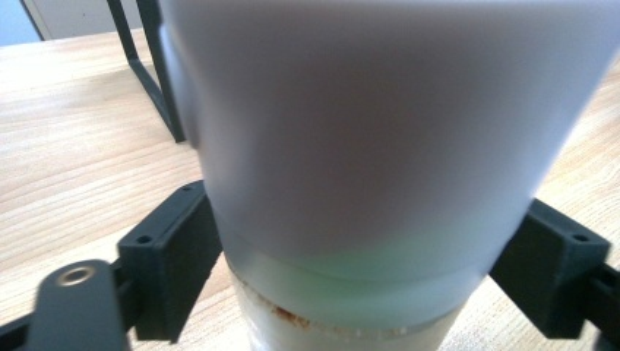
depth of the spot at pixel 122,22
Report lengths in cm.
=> Estimated at 40.8 cm.
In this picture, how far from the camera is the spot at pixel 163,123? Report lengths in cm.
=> It's roughly 32.5 cm from the lens.
